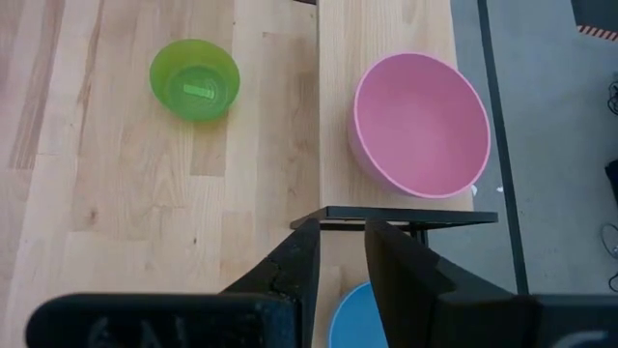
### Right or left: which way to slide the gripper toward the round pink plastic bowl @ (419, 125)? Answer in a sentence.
Measured against the claw, the round pink plastic bowl @ (419, 125) lies right.

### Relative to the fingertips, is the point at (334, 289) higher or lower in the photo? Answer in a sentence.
In the photo, the point at (334, 289) appears lower than the fingertips.

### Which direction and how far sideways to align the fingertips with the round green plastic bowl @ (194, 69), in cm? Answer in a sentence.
To line the gripper up with the round green plastic bowl @ (194, 69), it needs to move 18.3 centimetres left.

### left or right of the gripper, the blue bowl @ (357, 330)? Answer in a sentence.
To reach the blue bowl @ (357, 330), the hand has to go right.

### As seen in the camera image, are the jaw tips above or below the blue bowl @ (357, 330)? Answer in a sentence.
The jaw tips appear above the blue bowl @ (357, 330) in the camera image.

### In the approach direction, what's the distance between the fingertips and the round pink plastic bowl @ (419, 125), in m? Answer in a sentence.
In the pointing direction, the distance still to close between the jaws and the round pink plastic bowl @ (419, 125) is 0.263 metres.

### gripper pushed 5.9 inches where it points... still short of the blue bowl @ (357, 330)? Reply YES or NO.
YES

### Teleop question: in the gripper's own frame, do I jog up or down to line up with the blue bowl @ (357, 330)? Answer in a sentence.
To aim directly at the blue bowl @ (357, 330), the end effector must shift, in its own frame, down.

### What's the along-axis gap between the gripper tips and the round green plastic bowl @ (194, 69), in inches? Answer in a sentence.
The gripper's remaining advance to be level with the round green plastic bowl @ (194, 69) is 15.9 inches.

